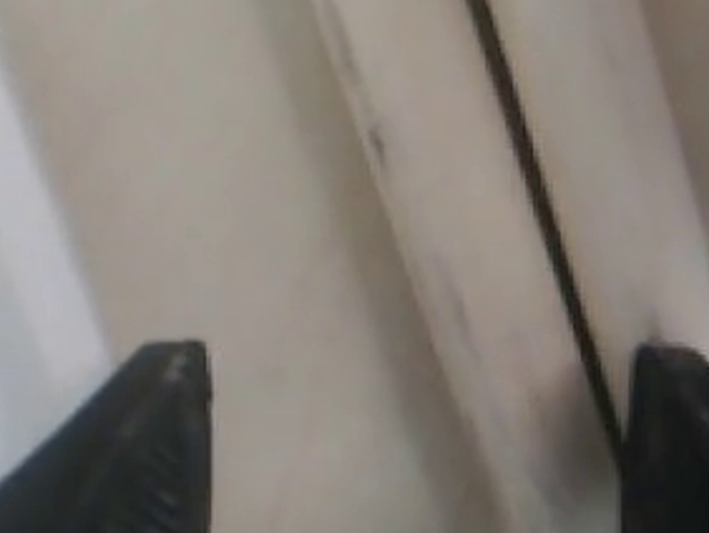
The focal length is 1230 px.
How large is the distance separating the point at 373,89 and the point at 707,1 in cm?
3.5

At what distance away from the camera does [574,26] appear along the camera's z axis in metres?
0.12

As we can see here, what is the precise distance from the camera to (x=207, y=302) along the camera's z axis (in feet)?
0.46

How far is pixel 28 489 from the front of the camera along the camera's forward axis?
0.09 m

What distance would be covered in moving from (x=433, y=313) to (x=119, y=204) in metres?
0.04

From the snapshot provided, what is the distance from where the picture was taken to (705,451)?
0.10 m

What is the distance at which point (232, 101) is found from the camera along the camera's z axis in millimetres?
130

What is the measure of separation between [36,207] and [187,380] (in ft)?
0.12

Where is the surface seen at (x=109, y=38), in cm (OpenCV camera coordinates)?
(-2.6, -2.4, 12.8)

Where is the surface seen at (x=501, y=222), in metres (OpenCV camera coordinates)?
(0.015, -0.004, 0.125)

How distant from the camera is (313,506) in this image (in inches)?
5.86

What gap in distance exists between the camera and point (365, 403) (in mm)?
143

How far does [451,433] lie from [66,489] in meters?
0.06

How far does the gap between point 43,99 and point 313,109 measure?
0.03m

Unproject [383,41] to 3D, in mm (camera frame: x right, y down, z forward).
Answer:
(3, -22, 117)

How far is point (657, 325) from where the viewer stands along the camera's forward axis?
130 mm

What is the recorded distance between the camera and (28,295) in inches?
5.47

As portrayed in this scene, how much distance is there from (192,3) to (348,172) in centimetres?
2.4
